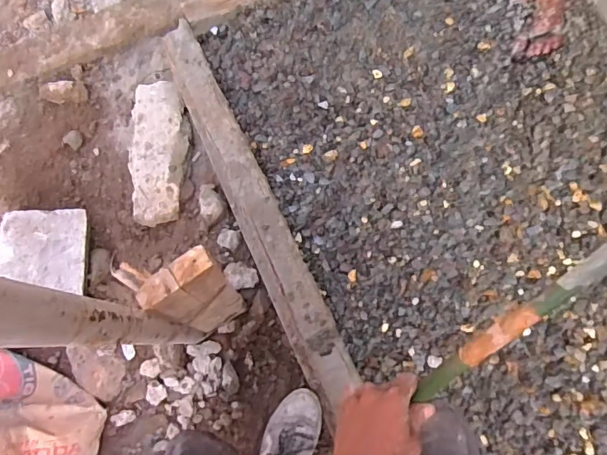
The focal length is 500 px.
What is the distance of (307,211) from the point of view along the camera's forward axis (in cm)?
112.3

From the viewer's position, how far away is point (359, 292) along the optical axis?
112.1 cm

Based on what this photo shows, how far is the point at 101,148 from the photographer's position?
129.7 centimetres

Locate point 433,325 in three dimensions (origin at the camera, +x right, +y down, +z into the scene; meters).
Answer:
(0.271, 0.203, 1.099)

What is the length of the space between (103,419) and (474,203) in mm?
925

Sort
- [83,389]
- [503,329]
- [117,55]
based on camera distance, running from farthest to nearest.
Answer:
1. [117,55]
2. [83,389]
3. [503,329]

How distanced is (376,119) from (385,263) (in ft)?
1.13

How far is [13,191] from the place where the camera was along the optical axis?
1.22 metres

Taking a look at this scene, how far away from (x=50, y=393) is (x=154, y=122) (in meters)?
0.70

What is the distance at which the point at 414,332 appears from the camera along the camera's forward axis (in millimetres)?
1089

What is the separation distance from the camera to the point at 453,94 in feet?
4.03

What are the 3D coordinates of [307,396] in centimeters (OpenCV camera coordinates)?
(0.5, 37.7, 116.3)

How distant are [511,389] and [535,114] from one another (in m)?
0.62

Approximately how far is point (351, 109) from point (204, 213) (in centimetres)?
45.1

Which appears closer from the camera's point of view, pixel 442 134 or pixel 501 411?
pixel 501 411

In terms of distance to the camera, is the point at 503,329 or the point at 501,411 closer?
the point at 503,329

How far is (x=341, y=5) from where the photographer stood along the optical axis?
1267 mm

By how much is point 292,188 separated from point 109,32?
750 mm

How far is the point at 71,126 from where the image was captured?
1.29 metres

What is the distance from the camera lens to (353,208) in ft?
3.74

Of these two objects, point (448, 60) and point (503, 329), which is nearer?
point (503, 329)

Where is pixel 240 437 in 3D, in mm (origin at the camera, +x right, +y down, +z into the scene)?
(-141, 452, 1117)

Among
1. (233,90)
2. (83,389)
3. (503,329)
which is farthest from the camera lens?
(233,90)
